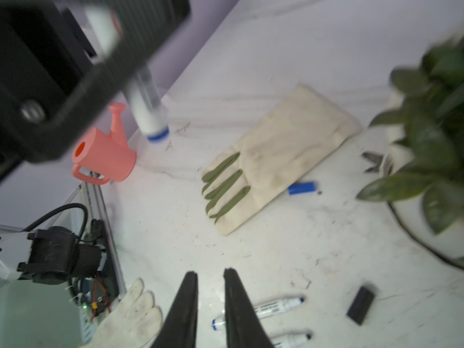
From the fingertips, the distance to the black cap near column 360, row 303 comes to 202 mm.
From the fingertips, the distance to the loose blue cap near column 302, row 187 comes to 221 mm.
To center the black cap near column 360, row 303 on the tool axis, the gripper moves 156 mm right and 116 mm down.
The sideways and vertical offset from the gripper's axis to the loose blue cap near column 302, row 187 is 133 mm right and 56 mm down.
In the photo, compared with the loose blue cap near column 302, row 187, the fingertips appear lower.
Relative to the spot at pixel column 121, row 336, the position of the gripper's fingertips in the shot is higher.
